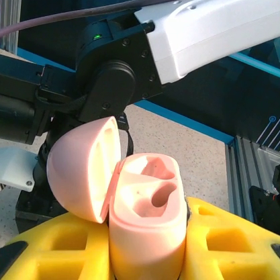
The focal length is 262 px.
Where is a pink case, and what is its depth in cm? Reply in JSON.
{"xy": [148, 220], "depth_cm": 6.1}
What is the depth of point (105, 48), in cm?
19.3
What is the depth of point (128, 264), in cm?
6.2
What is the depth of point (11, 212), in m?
0.354
